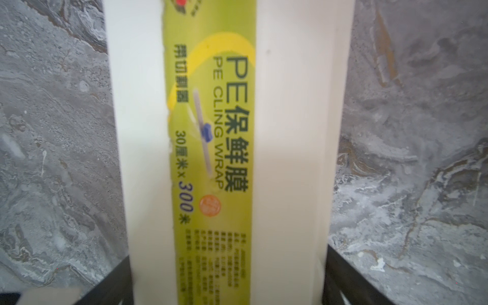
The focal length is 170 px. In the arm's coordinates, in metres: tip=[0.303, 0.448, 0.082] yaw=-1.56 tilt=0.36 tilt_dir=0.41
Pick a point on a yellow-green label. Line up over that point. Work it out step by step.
Yellow-green label: at (211, 132)
Spot straight below the gripper: (235, 247)
Gap right in the picture ~ -0.004 m
Gap up in the picture ~ 0.060 m
Picture right, in the arm's axes = (cos(yaw), sin(yaw)) = (cos(-1.56), sin(-1.56)) = (0.011, -1.000)
Picture up, in the arm's axes = (-sin(yaw), cos(yaw)) = (1.000, 0.011)
Move = gap right * picture right + gap up * picture up = -0.004 * (0.011, -1.000) + 0.060 * (1.000, 0.011) = (0.060, 0.005) m
Target = tip + move = (0.303, 0.448) + (0.060, 0.005) = (0.363, 0.453) m
Length of the move = sqrt(0.060**2 + 0.005**2) = 0.060 m
Lined up before the move (within 0.02 m)? 0.060 >= 0.02, so no
